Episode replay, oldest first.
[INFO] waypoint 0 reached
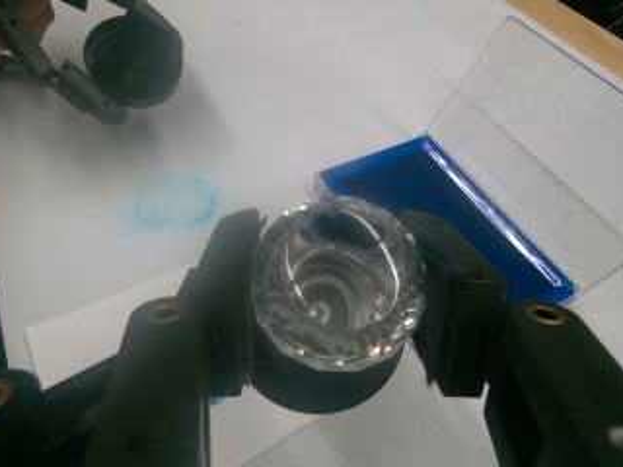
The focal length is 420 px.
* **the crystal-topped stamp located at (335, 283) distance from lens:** 8.9 centimetres
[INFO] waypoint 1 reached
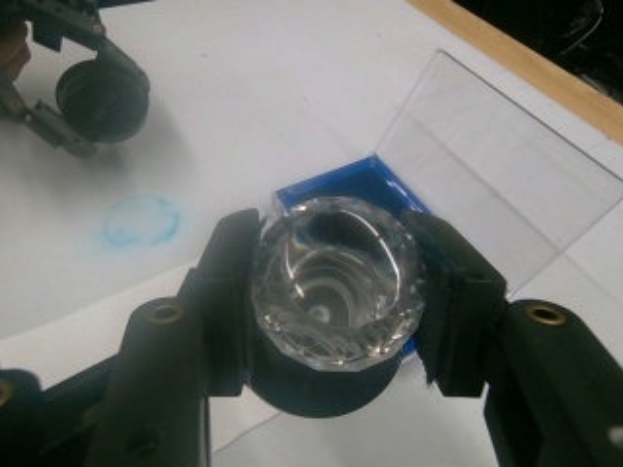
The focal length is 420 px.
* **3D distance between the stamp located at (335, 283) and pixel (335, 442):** 14.9 centimetres
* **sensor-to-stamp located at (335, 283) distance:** 9.0 centimetres
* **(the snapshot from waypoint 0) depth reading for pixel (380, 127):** 31.5 centimetres
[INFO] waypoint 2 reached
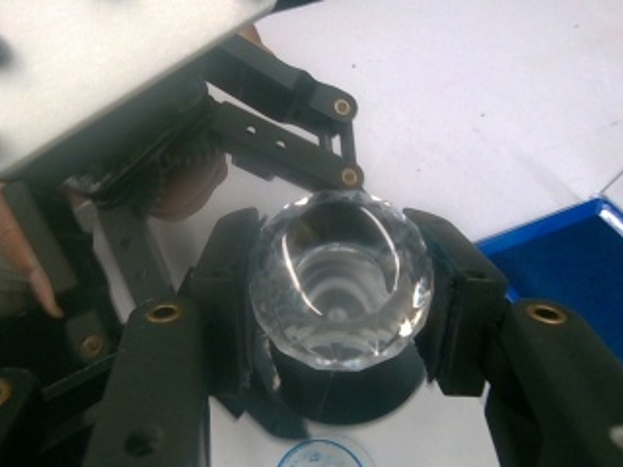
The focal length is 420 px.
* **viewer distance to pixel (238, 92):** 13.1 centimetres
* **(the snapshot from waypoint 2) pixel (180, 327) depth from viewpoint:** 6.6 centimetres
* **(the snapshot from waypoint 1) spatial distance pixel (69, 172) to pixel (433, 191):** 26.3 centimetres
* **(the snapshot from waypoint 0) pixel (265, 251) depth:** 9.0 centimetres
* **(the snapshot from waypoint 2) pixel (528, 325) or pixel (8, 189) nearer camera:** pixel (528, 325)
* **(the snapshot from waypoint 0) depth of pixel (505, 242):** 24.5 centimetres
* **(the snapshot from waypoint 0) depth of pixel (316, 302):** 8.7 centimetres
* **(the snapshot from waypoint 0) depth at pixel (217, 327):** 7.6 centimetres
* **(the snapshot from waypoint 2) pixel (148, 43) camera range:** 6.5 centimetres
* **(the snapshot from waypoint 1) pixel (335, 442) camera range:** 20.7 centimetres
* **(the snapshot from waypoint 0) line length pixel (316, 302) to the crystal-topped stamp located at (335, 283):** 0.6 centimetres
